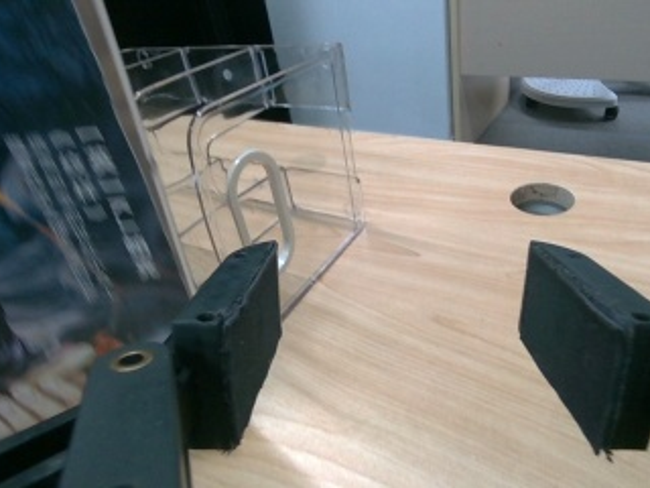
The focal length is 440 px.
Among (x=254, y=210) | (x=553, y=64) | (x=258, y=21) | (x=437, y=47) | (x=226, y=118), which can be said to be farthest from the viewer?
(x=258, y=21)

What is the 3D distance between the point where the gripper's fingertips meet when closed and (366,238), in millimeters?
241

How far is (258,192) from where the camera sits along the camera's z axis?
0.449 meters

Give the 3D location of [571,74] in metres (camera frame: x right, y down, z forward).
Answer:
(0.733, -0.505, 1.243)

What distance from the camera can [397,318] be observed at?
0.275 metres

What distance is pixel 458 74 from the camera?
1.443 meters

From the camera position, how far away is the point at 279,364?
26.7 centimetres

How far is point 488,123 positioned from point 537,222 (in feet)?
5.263

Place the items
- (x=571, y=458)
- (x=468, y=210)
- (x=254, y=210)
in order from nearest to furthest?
(x=571, y=458)
(x=468, y=210)
(x=254, y=210)

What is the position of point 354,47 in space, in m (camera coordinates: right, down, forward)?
(0.110, -0.715, 1.599)

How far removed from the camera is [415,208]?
0.371 m

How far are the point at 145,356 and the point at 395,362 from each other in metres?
0.198

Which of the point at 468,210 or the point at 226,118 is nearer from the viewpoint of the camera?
the point at 226,118

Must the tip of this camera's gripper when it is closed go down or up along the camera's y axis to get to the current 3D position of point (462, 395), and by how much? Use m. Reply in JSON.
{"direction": "down", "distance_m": 0.072}

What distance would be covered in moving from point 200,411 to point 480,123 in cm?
179.7

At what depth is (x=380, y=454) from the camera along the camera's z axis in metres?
0.209

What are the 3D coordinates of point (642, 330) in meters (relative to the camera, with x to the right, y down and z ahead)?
(0.047, 0.013, 0.061)

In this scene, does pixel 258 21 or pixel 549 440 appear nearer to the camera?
pixel 549 440

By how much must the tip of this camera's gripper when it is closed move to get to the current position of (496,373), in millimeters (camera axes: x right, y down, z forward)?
(73, 63, 118)

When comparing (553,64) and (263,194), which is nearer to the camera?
(263,194)

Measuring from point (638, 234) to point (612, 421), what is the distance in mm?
283

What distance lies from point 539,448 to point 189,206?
0.372m

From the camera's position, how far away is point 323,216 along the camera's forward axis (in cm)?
39.0

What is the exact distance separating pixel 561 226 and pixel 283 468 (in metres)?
0.249

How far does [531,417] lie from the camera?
205mm

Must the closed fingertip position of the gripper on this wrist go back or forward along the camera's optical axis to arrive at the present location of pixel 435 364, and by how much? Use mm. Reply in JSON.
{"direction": "forward", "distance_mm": 131}

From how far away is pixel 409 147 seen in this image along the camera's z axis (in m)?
0.468
